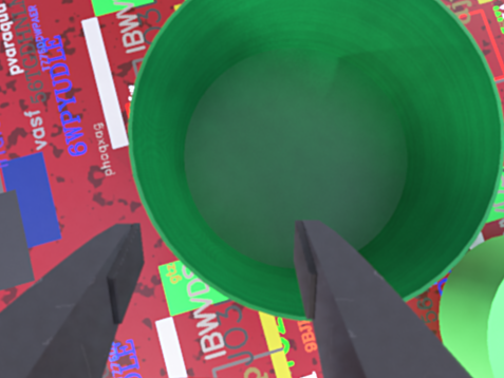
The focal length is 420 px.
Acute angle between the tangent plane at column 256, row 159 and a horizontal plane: 0 deg
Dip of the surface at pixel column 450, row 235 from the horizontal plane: 83 deg
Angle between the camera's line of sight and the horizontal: 85 deg
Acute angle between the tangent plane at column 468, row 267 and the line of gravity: 0 deg
